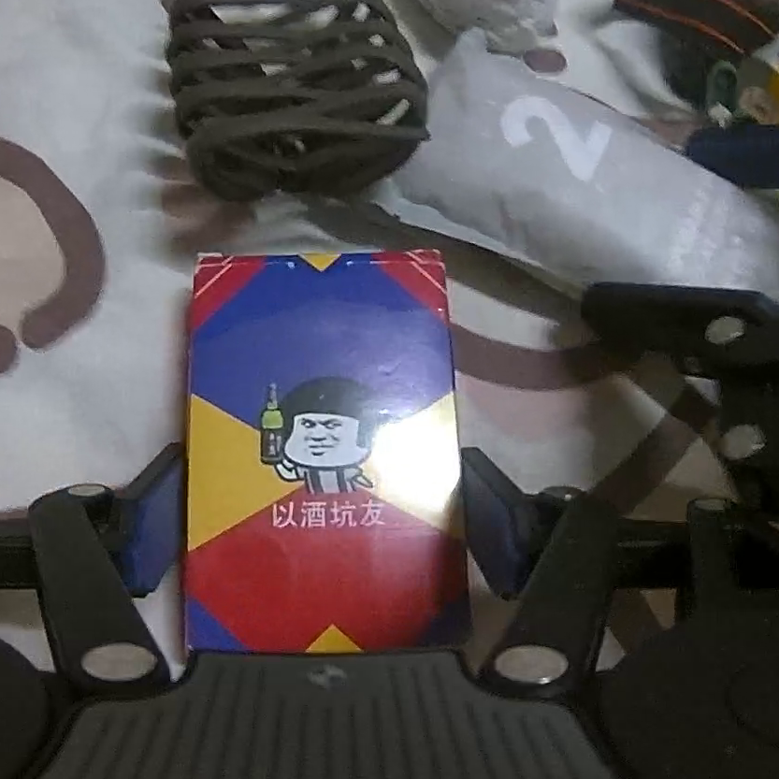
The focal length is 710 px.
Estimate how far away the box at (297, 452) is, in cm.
14.9
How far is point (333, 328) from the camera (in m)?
0.154
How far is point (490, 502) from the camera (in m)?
0.126
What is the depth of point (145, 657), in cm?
6.4
